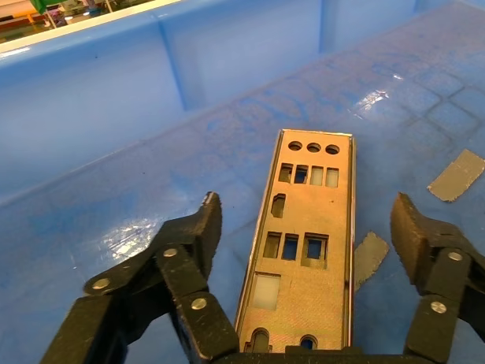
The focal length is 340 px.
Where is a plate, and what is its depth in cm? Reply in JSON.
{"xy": [301, 276], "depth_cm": 15.6}
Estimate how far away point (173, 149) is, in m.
0.221
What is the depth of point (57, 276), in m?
0.167
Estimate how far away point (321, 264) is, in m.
0.164
